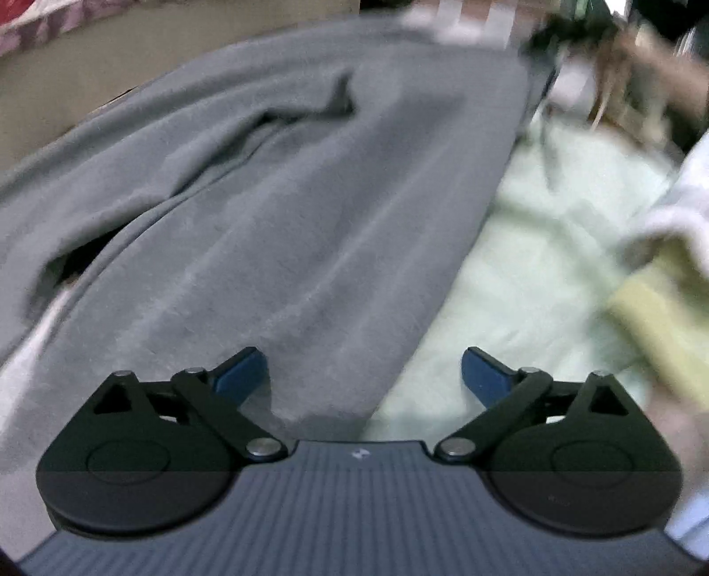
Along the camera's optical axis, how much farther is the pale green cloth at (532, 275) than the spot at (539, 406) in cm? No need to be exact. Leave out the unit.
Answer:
14
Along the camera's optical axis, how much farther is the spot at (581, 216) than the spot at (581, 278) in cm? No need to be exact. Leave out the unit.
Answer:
4
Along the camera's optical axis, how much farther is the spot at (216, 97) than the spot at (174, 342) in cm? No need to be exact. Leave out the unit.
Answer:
13
